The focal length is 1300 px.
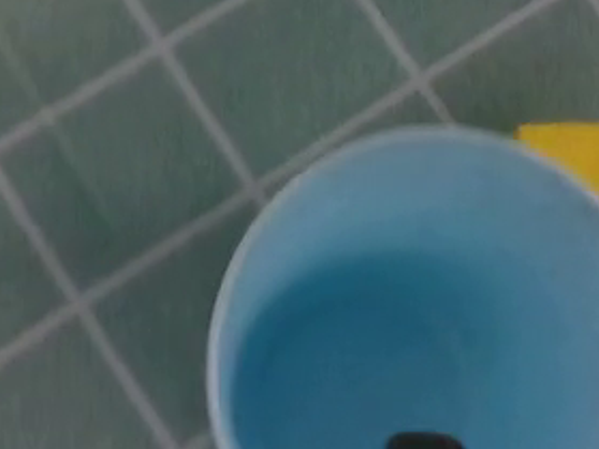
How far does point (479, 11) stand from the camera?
35.1 centimetres

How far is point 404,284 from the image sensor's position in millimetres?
311

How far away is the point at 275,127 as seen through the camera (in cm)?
33.6

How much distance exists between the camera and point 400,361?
1.033ft

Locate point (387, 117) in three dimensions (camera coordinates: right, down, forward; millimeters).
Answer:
(23, -28, 341)

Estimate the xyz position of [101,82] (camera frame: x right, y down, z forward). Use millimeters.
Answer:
(-51, -36, 333)

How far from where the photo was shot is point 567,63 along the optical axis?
0.350 meters

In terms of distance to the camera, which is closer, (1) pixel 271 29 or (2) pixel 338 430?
(2) pixel 338 430

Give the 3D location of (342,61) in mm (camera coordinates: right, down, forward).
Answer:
(11, -43, 343)

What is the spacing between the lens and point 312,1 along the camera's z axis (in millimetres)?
346

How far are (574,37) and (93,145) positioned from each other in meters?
0.131

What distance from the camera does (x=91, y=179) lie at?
0.326m

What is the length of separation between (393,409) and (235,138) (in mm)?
80

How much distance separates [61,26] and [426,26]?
96mm

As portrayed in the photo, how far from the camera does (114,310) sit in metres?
0.319

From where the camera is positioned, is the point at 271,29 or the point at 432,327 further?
the point at 271,29

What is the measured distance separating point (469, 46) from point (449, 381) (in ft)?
0.304

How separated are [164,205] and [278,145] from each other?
0.110ft

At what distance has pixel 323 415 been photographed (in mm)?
310

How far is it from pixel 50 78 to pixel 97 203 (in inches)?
1.39
